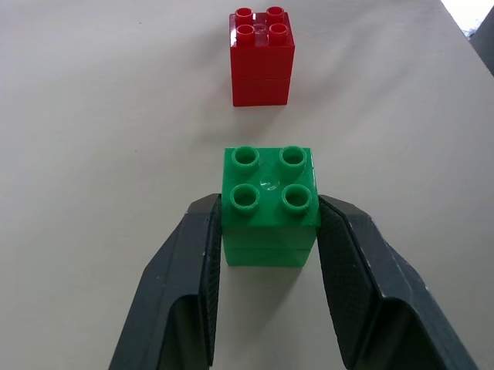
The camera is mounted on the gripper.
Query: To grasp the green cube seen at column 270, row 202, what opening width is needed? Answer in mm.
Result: 28 millimetres
